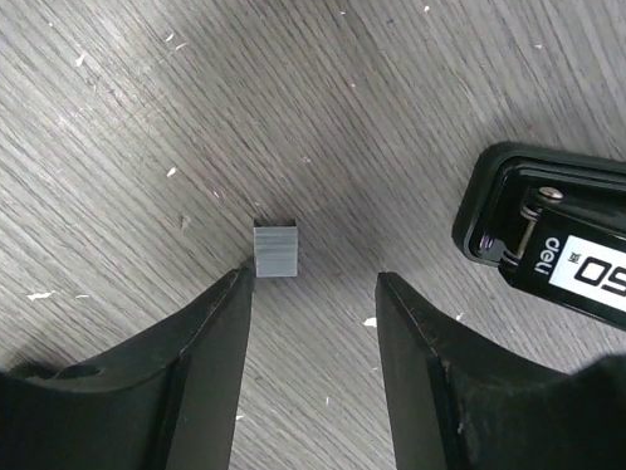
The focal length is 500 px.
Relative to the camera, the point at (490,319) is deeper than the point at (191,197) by 3 centimetres.
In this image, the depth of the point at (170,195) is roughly 14 centimetres.
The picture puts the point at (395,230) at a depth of 15 centimetres.
